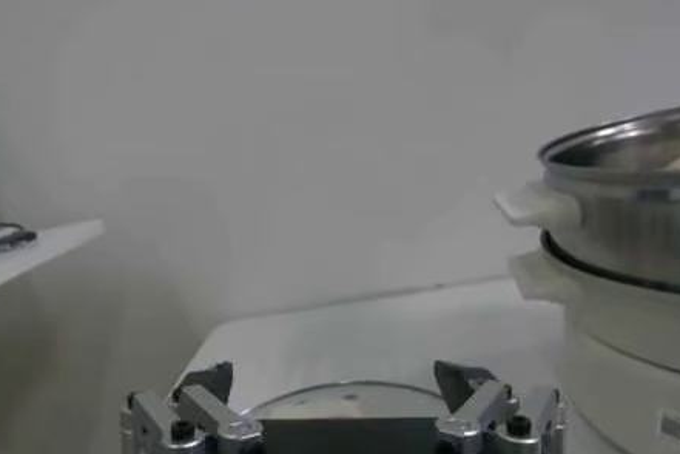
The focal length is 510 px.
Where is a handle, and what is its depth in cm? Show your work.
Pixel: (535, 206)
Opposite edges: (495, 198), (578, 210)
Size in pixels = √((578 − 495)² + (210 − 198)²) = 84 px
True size ≈ 6.4 cm
Depth = focal length × true size ÷ size in pixels = 510 × 6.4 ÷ 84 = 38.9 cm
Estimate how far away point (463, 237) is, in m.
0.728
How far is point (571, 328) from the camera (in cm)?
39.8
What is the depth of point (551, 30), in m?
0.640
